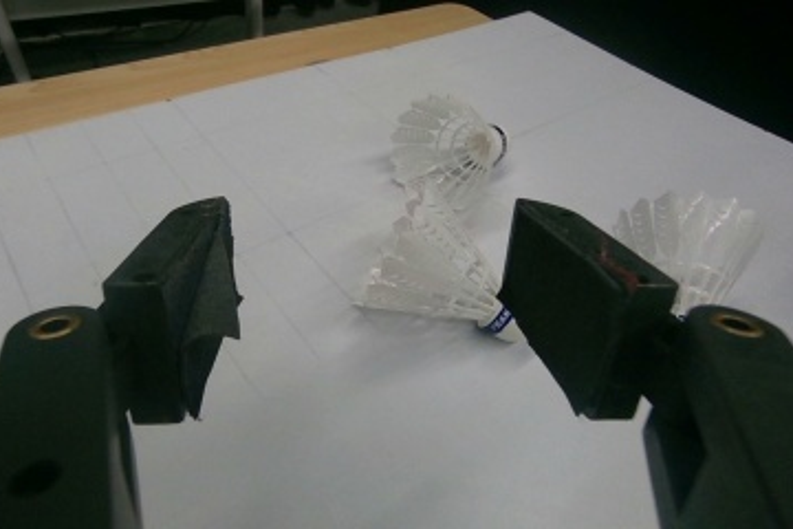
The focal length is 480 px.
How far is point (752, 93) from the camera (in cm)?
51.4
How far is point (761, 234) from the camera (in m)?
0.221
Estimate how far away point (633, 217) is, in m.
0.236
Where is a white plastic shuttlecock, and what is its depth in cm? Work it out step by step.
Pixel: (694, 234)
Edges: (663, 196), (732, 285)
Size in pixels = sqrt((732 - 663)^2 + (285 - 196)^2) = 113 px
Actual size ≈ 5.0 cm
Distance = focal length * actual size / size in pixels = 480 * 5.0 / 113 = 21.2 cm
